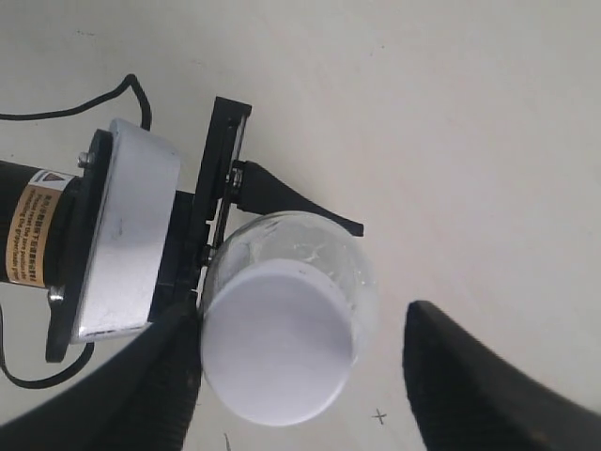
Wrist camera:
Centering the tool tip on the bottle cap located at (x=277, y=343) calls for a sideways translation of 0.3 inches left.
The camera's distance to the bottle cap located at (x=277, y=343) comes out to 4.5 inches.
